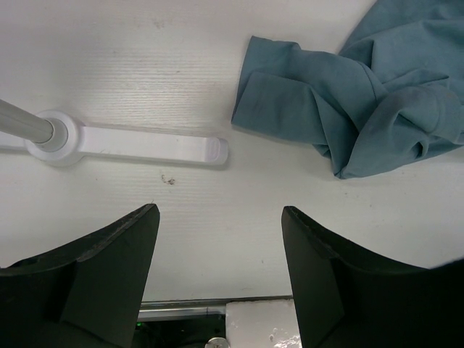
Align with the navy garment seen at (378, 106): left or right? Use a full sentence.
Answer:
To bring the tool in line with the navy garment, nudge it right.
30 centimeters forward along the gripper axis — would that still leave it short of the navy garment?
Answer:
No
